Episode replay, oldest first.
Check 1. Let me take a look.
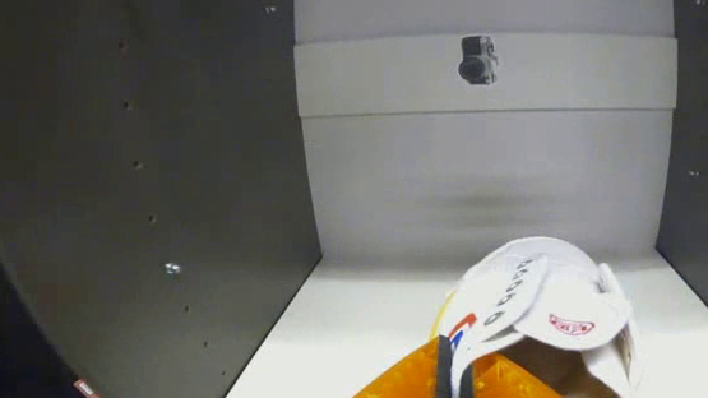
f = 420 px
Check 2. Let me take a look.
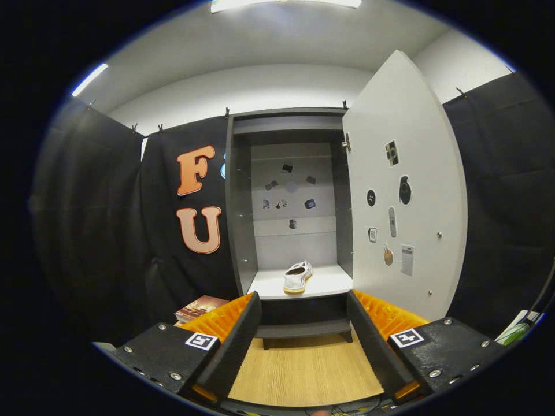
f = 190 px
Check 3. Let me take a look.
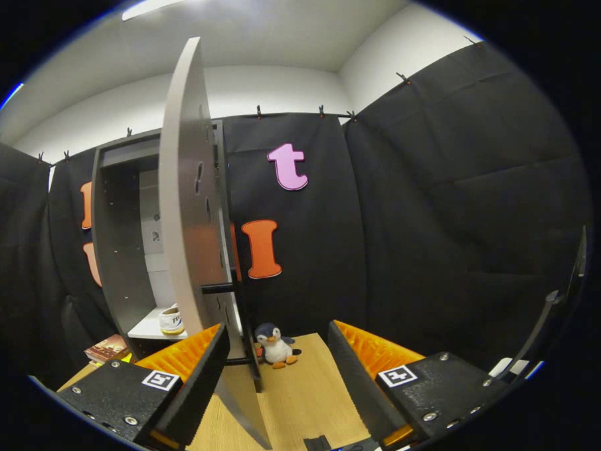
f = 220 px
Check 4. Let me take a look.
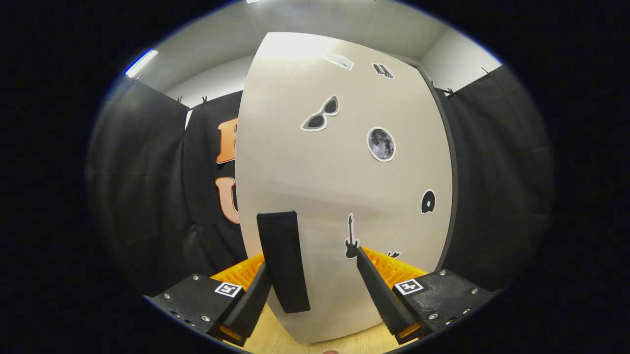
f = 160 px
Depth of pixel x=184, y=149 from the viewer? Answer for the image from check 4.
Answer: about 76 centimeters
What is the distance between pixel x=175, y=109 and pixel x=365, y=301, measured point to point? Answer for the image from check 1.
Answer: about 22 centimeters
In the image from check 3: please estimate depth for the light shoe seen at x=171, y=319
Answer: about 44 centimeters
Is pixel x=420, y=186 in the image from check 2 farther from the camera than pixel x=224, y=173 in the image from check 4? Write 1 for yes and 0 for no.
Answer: 0
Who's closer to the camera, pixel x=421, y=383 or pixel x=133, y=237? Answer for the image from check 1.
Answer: pixel x=421, y=383
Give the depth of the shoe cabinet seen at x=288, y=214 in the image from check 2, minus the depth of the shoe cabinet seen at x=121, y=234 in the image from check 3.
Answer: 27 centimeters
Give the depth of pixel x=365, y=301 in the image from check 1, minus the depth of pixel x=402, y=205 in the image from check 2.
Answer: 8 centimeters
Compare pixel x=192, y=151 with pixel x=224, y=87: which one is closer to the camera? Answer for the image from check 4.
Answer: pixel x=192, y=151
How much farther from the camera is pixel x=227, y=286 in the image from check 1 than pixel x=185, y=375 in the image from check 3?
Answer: 19 centimeters
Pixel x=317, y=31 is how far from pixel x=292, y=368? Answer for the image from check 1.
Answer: about 30 centimeters
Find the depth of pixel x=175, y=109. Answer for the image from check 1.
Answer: about 21 centimeters
